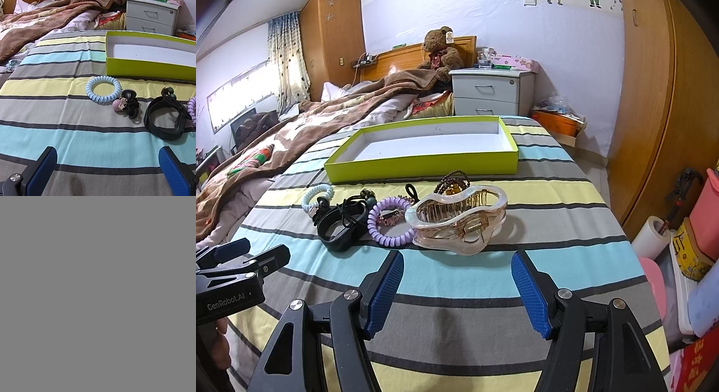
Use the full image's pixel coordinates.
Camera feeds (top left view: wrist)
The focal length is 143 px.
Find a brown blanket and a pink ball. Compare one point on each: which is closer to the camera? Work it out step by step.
Brown blanket: pixel (0, 42), depth ≈ 57.4 cm
Pink ball: pixel (128, 104), depth ≈ 18.1 cm
Depths: 18.1 < 57.4
Answer: pink ball
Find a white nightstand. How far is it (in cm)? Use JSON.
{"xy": [152, 14], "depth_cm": 85.2}
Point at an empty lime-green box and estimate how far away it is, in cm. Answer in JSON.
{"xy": [156, 67], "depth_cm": 22.3}
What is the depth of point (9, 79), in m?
0.24
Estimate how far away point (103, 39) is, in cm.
35.4
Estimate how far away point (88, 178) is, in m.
0.13
